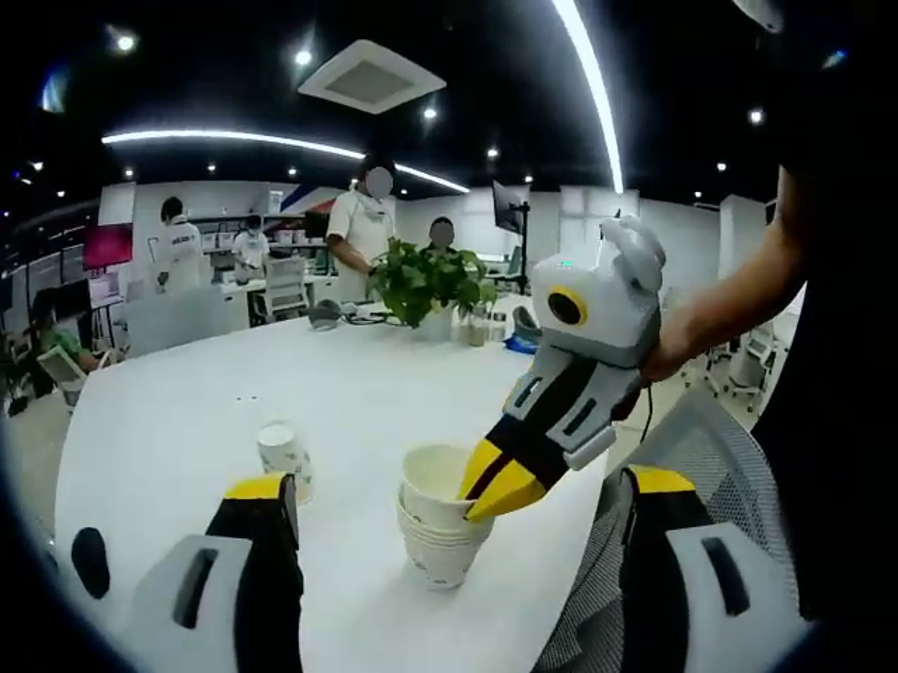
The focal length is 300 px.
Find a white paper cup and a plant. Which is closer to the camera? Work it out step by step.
White paper cup: at (282, 454), depth: about 25.7 cm
Plant: at (416, 279), depth: about 80.0 cm
Comparison: 25.7 < 80.0
Closer to the camera: white paper cup
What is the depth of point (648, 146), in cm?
291.1
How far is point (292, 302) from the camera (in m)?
2.826
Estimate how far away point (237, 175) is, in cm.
366.6
